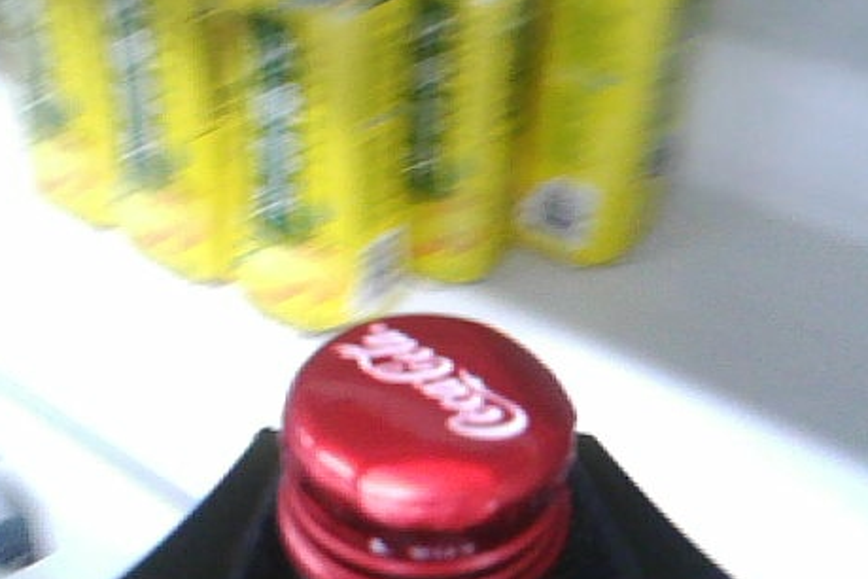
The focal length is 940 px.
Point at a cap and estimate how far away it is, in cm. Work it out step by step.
Position in the image: (426, 428)
Edges: (284, 461), (564, 478)
Size in the image = sqrt((564 - 284)^2 + (478 - 461)^2) = 281 px
True size ≈ 2.5 cm
Depth = focal length * true size / size in the image = 940 * 2.5 / 281 = 8.4 cm
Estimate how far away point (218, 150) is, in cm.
35.8
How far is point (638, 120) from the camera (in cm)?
40.2
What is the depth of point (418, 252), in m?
0.398
